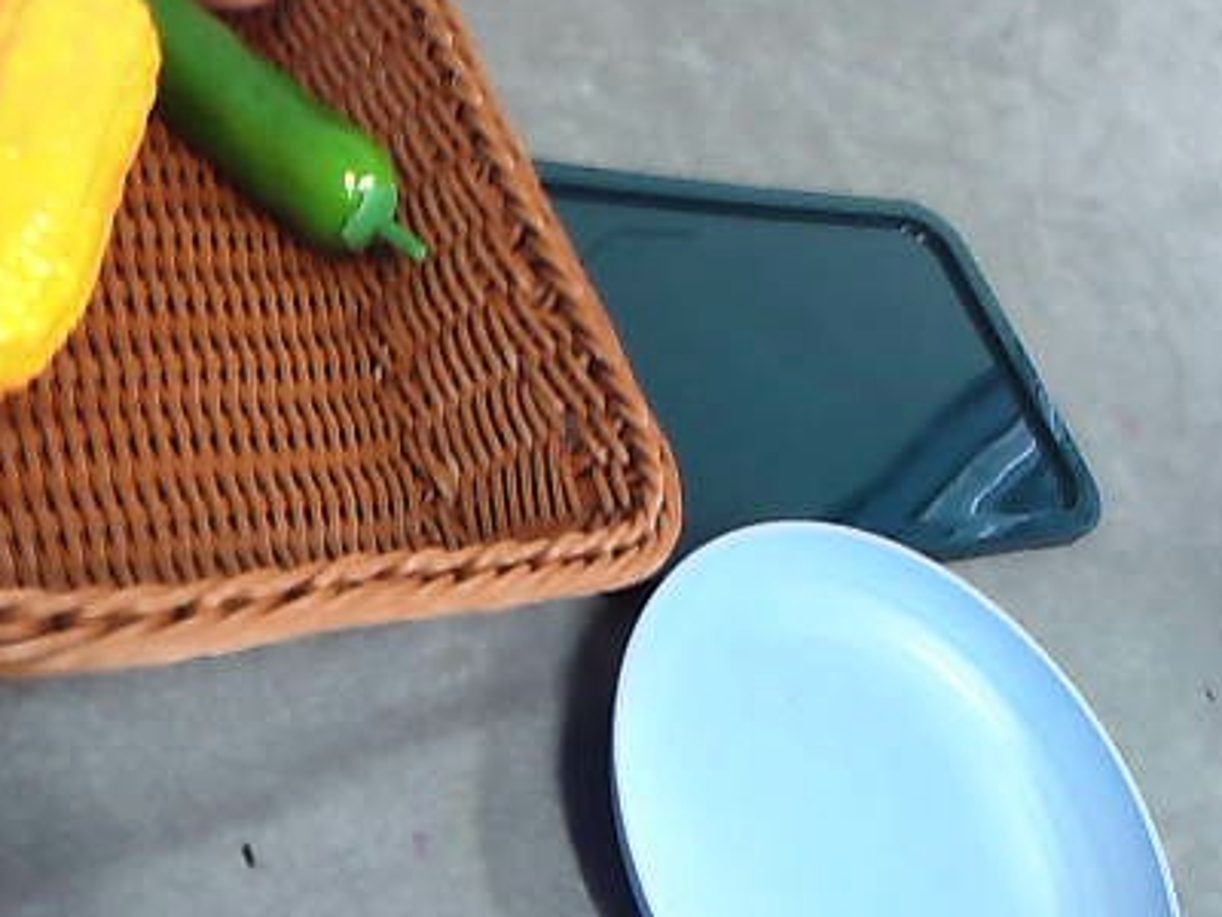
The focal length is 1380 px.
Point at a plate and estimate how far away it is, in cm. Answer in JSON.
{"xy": [899, 848], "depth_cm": 41.9}
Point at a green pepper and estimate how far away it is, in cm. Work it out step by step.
Pixel: (239, 114)
Endpoints: (189, 141), (263, 56)
Size in the image = sqrt((263 - 189)**2 + (141 - 56)**2) = 113 px
True size ~ 3.1 cm
Depth = focal length * true size / size in the image = 1380 * 3.1 / 113 = 37.9 cm
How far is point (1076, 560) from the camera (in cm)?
54.4
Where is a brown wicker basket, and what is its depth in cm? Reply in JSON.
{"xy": [270, 591], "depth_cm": 27.6}
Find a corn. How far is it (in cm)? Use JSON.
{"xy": [22, 172], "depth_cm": 30.3}
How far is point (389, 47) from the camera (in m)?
0.403
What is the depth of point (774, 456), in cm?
47.9
